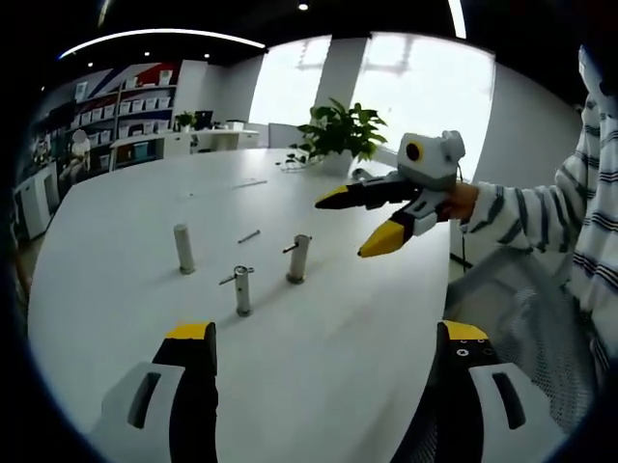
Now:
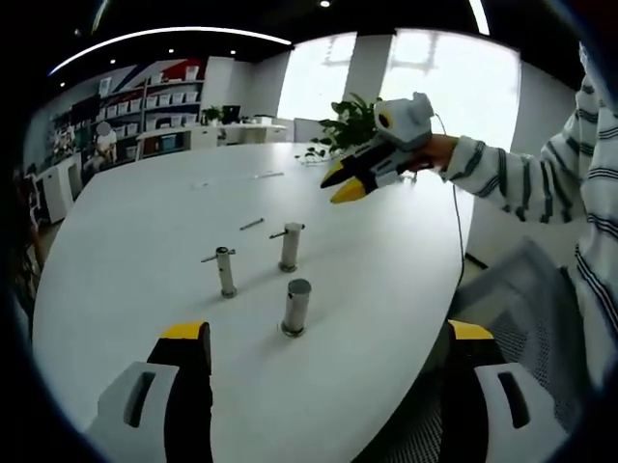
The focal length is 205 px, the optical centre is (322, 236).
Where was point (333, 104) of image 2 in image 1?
[312, 110]
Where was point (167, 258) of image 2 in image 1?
[167, 278]
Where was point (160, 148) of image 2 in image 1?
[133, 156]
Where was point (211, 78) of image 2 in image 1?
[184, 83]
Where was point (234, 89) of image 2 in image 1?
[206, 94]
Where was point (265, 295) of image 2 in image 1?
[279, 309]
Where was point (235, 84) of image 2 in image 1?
[207, 89]
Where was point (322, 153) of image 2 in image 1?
[302, 160]
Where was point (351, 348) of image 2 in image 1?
[370, 349]
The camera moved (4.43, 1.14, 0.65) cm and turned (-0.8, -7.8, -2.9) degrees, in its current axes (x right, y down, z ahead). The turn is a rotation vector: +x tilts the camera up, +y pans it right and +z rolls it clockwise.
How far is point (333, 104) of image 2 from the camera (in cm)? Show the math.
Match in image 1: (312, 110)
Lens distortion: too large to triangulate
Estimated depth: about 81.8 cm
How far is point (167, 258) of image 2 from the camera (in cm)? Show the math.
Match in image 1: (167, 278)
Lens distortion: too large to triangulate
Estimated depth: about 23.2 cm
